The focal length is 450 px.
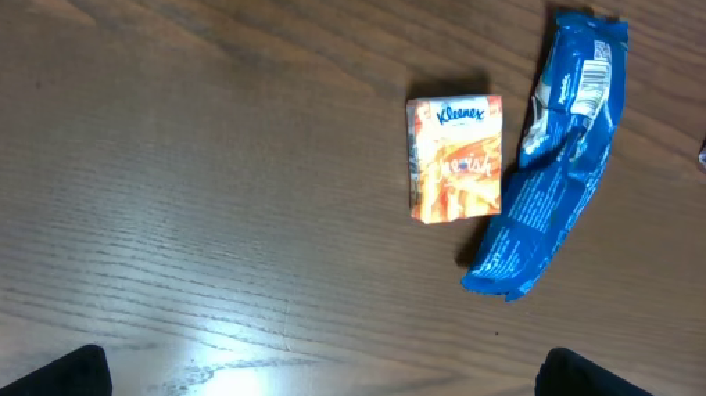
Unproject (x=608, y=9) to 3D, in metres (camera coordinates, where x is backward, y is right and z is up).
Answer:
(-0.313, 0.168, 0.125)

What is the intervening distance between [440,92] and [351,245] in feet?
0.372

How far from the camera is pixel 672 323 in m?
0.386

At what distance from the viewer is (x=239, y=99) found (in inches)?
10.22

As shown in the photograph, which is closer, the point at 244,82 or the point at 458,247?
the point at 244,82

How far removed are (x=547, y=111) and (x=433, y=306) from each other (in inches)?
5.89

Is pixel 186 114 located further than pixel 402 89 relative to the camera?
No

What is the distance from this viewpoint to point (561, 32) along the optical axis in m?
0.284

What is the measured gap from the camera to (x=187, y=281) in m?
0.271

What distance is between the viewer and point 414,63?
28.4 centimetres

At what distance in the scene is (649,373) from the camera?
391 millimetres

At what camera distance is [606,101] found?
290mm

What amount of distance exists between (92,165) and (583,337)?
37.3 centimetres

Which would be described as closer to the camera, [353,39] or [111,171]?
[111,171]

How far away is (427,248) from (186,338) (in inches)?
6.69

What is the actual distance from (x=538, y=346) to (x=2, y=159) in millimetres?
382

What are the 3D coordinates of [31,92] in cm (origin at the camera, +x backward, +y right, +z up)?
(-22.9, -17.3, 5.7)

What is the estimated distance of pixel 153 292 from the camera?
267mm

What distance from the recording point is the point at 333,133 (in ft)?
0.915

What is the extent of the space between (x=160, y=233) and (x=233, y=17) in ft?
0.434

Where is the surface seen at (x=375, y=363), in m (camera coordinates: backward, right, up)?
(-0.318, 0.015, -0.118)
